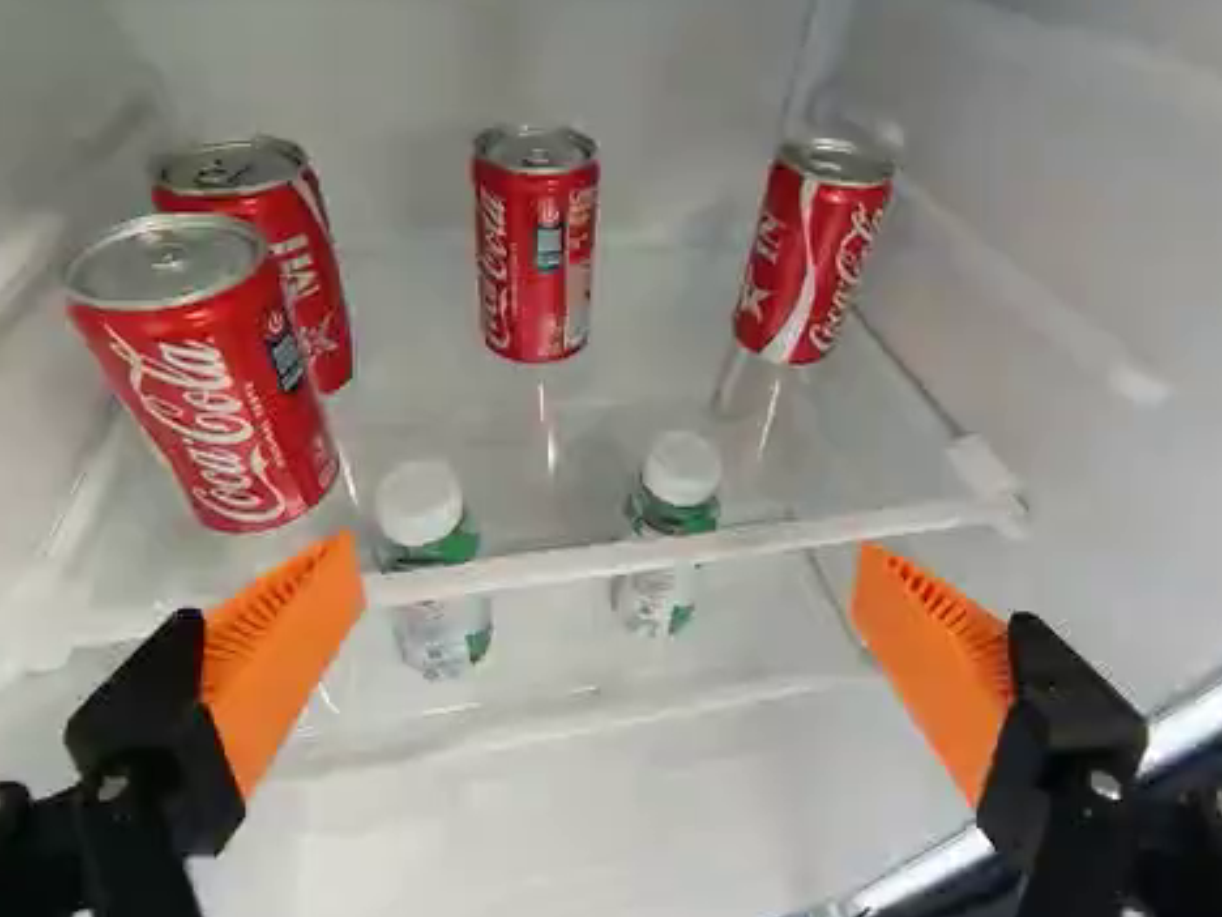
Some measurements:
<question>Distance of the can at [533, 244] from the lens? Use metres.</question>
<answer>0.272 metres</answer>
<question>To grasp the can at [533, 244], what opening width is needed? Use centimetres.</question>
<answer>5.4 centimetres</answer>
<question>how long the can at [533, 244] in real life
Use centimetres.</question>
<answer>10.9 centimetres</answer>
